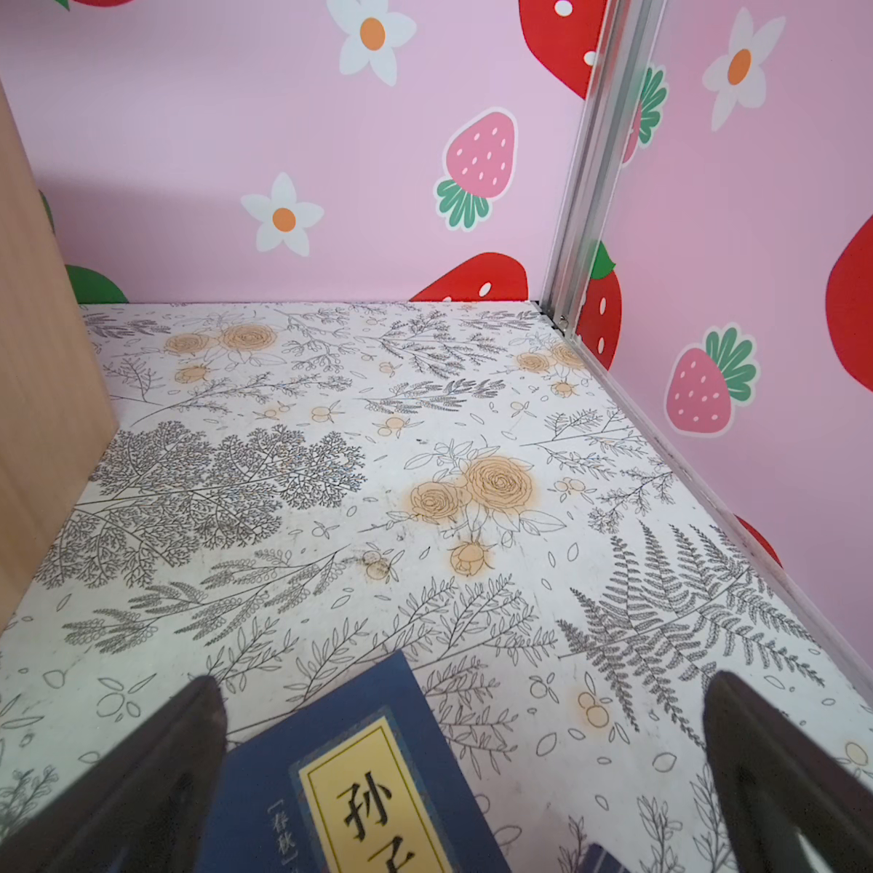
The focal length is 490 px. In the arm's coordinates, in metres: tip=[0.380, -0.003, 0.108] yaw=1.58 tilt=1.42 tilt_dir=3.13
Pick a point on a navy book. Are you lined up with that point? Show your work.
Navy book: at (343, 792)
Spot straight below the gripper: (424, 864)
Error right in the image: about -0.026 m
Error up in the image: about 0.016 m
Image right, in the arm's axes = (cos(yaw), sin(yaw)) = (cos(1.58), sin(1.58)) = (-0.009, 1.000)
Image up, in the arm's axes = (-sin(yaw), cos(yaw)) = (-1.000, -0.009)
Move = error right * image right + error up * image up = -0.026 * (-0.009, 1.000) + 0.016 * (-1.000, -0.009) = (-0.016, -0.026) m
Goal = tip + move = (0.380, -0.003) + (-0.016, -0.026) = (0.364, -0.029) m
Distance to move = sqrt((-0.016)^2 + (-0.026)^2) = 0.031 m
Lined up (within 0.02 m)? 0.031 >= 0.02, so no
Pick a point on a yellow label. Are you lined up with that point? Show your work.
Yellow label: at (377, 834)
Spot straight below the gripper: (424, 864)
Error right in the image: about -0.014 m
Error up in the image: about 0.007 m
Image right, in the arm's axes = (cos(yaw), sin(yaw)) = (cos(1.58), sin(1.58)) = (-0.009, 1.000)
Image up, in the arm's axes = (-sin(yaw), cos(yaw)) = (-1.000, -0.009)
Move = error right * image right + error up * image up = -0.014 * (-0.009, 1.000) + 0.007 * (-1.000, -0.009) = (-0.007, -0.014) m
Goal = tip + move = (0.380, -0.003) + (-0.007, -0.014) = (0.373, -0.017) m
Distance to move = sqrt((-0.007)^2 + (-0.014)^2) = 0.016 m
Lined up (within 0.02 m)? 0.016 < 0.02, so yes
